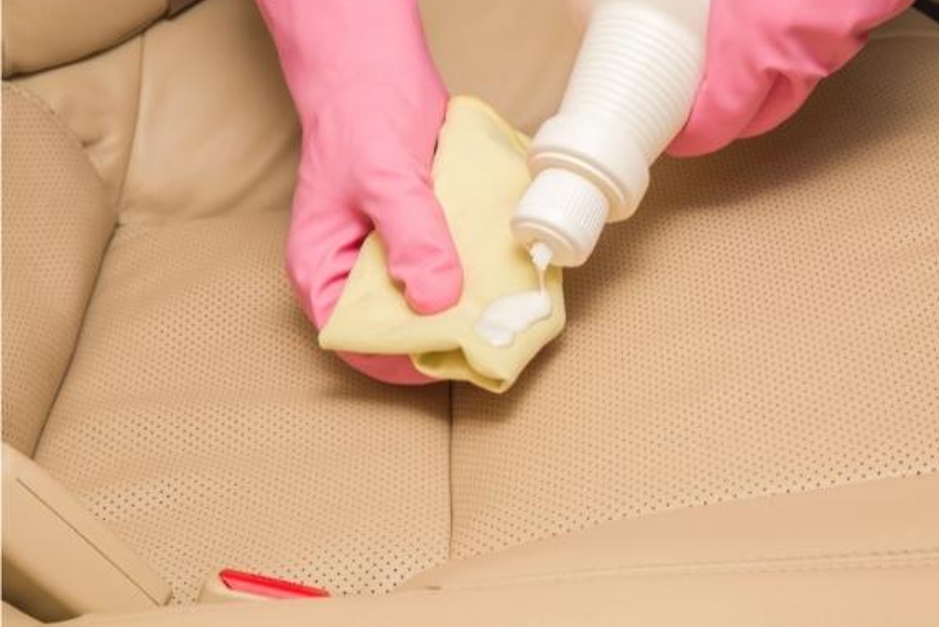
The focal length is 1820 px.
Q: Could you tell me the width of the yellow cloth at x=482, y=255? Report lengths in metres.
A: About 0.09 m.
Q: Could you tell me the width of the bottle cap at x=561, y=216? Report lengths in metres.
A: About 0.04 m.
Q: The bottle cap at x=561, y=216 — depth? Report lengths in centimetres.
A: Estimated at 76 cm.
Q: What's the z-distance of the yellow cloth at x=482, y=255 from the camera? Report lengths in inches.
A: The camera is 32 in from the yellow cloth at x=482, y=255.
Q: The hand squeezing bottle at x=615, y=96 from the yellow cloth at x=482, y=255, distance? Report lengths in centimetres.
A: 9 cm
